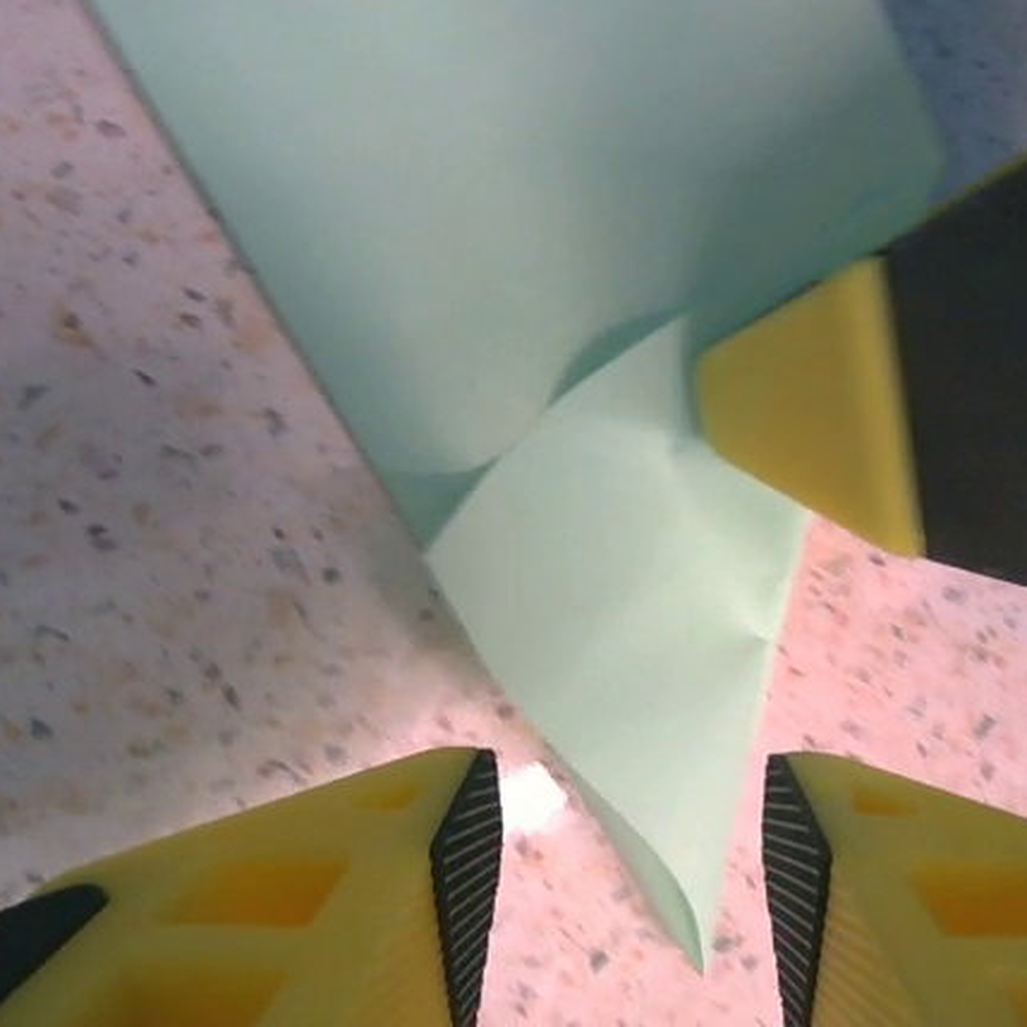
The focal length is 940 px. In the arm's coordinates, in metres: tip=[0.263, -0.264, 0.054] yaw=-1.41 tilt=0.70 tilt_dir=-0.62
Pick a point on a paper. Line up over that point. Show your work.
Paper: at (506, 128)
Going straight down, the gripper lands at: (470, 692)
Gap right in the image ≈ 0.005 m
Gap up in the image ≈ 0.081 m
Image right, in the arm's axes = (cos(yaw), sin(yaw)) = (cos(-1.41), sin(-1.41)) = (0.160, -0.987)
Image up, in the arm's axes = (-sin(yaw), cos(yaw)) = (0.987, 0.160)
Move = gap right × image right + gap up × image up = 0.005 × (0.160, -0.987) + 0.081 × (0.987, 0.160) = (0.081, 0.008) m
Goal = tip + move = (0.263, -0.264) + (0.081, 0.008) = (0.344, -0.256) m
Length of the move = √(0.081² + 0.008²) = 0.081 m
Lined up already (within 0.02 m)? 0.081 ≥ 0.02, so no
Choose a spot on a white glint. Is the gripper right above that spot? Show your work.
White glint: at (532, 798)
Going straight down, the gripper lands at: (470, 692)
Gap right in the image ≈ 0.010 m
Gap up in the image ≈ -0.017 m
Image right, in the arm's axes = (cos(yaw), sin(yaw)) = (cos(-1.41), sin(-1.41)) = (0.160, -0.987)
Image up, in the arm's axes = (-sin(yaw), cos(yaw)) = (0.987, 0.160)
Move = gap right × image right + gap up × image up = 0.010 × (0.160, -0.987) + (-0.017) × (0.987, 0.160) = (-0.015, -0.013) m
Goal = tip + move = (0.263, -0.264) + (-0.015, -0.013) = (0.248, -0.277) m
Length of the move = √((-0.015)² + (-0.013)²) = 0.01985 m
Lined up (within 0.02 m)? 0.01985 < 0.02, so yes
